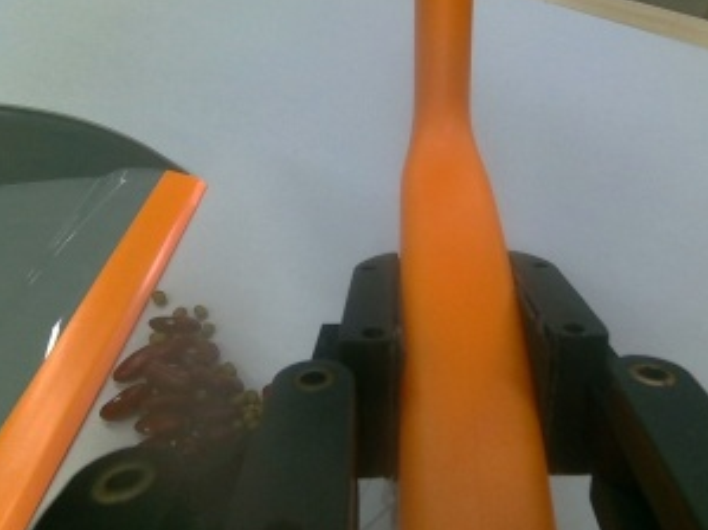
Operator: Please determine how far apart the beans @ (176, 372) and the lip @ (81, 372) are. In millimeters, please. Number only.
Robot: 29
Operator: From the camera, how far is the lip @ (81, 372)? In millimeters, please. Number only.
Robot: 166
Operator: What distance separates the beans @ (176, 372) from the camera? In millimeters, please. Number only.
Robot: 165
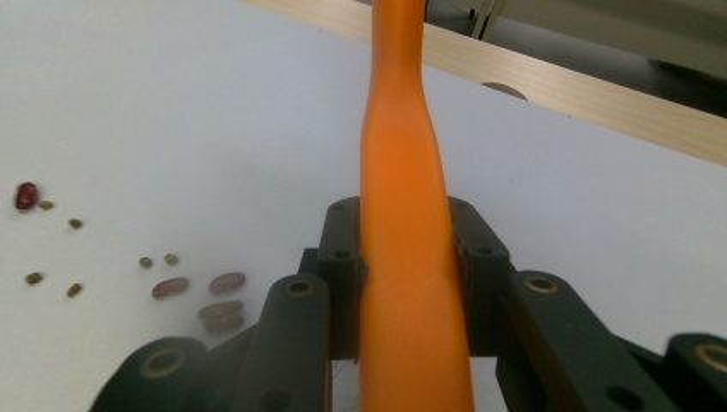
Operator: Please determine how far apart the spot at (486, 309) and the brush @ (403, 213) are. In millimeters, please. Number only.
Robot: 25
Operator: From the camera, how far is the spot at (216, 127)? In millimeters, please. Number only.
Robot: 221
Operator: What distance separates the brush @ (403, 213) from the camera? In millimeters, please. Number only.
Robot: 72
